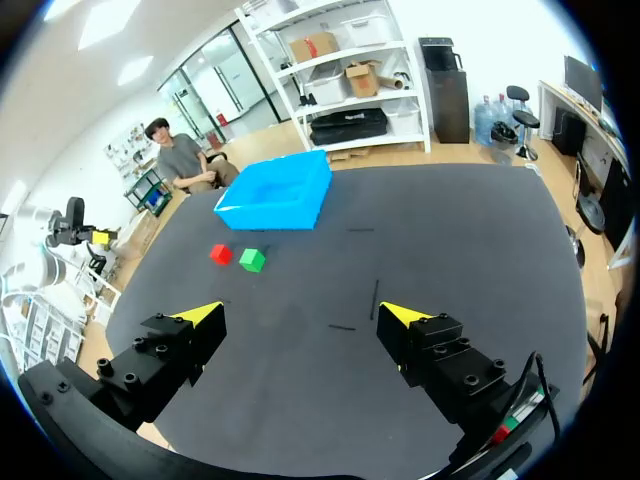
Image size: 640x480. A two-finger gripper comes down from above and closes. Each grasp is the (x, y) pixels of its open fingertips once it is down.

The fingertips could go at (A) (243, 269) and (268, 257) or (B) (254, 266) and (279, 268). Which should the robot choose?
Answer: A

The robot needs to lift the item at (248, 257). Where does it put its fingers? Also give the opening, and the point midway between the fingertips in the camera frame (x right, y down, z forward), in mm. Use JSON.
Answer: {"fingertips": [[246, 278], [261, 248]], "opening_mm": 66, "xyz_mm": [-99, 56, 379]}

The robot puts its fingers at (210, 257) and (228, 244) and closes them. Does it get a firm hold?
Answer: No

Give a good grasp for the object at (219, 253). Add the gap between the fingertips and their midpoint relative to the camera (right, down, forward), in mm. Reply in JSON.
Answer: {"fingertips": [[214, 264], [232, 249]], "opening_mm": 55, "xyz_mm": [-182, 51, 426]}

